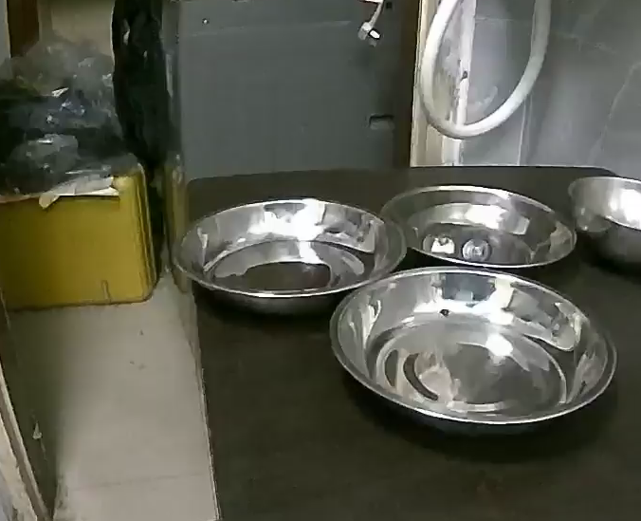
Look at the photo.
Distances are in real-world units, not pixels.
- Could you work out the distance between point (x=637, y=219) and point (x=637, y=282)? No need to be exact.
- 8 centimeters
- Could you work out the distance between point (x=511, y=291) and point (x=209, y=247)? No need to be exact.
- 23 centimeters
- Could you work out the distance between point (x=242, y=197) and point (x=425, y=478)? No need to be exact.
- 39 centimeters
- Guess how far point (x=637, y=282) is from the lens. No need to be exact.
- 53 centimeters
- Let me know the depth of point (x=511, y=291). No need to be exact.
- 45 centimeters
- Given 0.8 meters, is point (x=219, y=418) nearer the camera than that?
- yes
